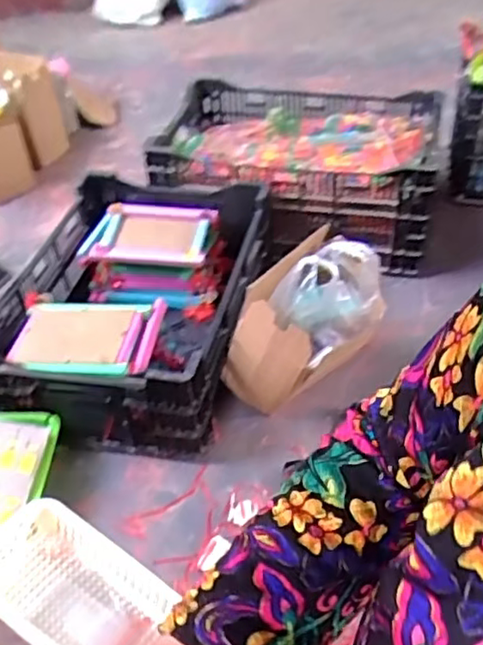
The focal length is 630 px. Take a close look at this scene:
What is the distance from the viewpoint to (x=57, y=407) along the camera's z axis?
108.0 cm

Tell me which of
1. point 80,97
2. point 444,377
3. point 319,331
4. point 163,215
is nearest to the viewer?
point 444,377

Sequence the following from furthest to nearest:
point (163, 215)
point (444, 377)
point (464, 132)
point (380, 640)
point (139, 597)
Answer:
point (464, 132) > point (163, 215) > point (139, 597) > point (444, 377) > point (380, 640)

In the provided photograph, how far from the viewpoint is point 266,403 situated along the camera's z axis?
110.9 centimetres

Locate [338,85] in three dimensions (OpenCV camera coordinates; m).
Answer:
(0.383, -0.863, 2.743)

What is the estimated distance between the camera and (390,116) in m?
1.62

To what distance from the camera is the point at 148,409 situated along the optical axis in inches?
39.87

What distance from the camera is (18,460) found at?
0.95 metres

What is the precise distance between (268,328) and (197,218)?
1.456ft

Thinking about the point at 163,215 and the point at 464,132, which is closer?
the point at 163,215

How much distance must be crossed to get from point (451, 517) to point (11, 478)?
2.726 ft

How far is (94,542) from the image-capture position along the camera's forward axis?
2.279ft

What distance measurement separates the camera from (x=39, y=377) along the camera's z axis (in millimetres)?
1046

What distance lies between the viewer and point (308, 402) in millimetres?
1154

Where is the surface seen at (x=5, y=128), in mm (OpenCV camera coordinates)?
(-607, -467, 1854)

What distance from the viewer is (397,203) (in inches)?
54.97

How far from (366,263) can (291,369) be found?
0.637 ft

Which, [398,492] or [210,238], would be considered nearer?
[398,492]

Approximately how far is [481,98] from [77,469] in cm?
123.1

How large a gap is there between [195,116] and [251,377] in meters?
0.89

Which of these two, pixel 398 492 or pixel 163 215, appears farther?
pixel 163 215

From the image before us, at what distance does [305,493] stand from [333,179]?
110.9 centimetres

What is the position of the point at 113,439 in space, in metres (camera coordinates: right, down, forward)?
(-0.221, 0.207, 1.088)
